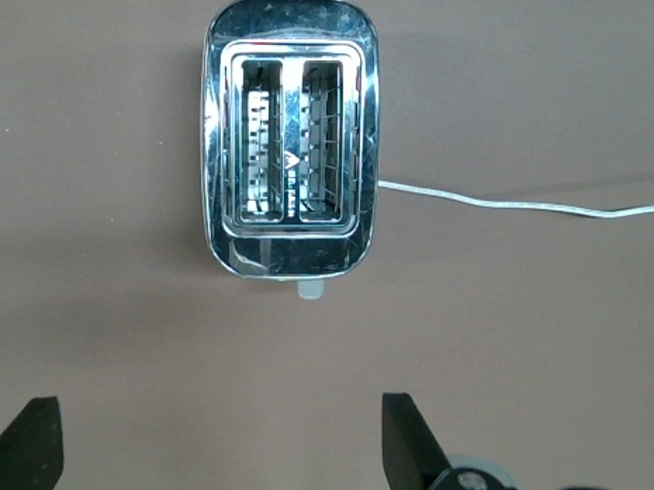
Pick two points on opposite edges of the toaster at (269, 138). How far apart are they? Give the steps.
Actual span ≈ 15.6 cm
Endpoints: (200, 138), (379, 138)
Span in the image = 379 - 200 = 179 px
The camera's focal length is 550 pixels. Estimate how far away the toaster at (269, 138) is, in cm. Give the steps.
Depth = focal length · actual span / span in the image = 550 · 15.6 / 179 = 47.9 cm
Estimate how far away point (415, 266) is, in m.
0.67
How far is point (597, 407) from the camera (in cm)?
70.1
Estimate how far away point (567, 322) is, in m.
0.69
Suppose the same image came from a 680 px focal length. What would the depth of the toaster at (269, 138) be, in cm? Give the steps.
Depth = focal length · actual span / span in the image = 680 · 15.6 / 179 = 59.3 cm
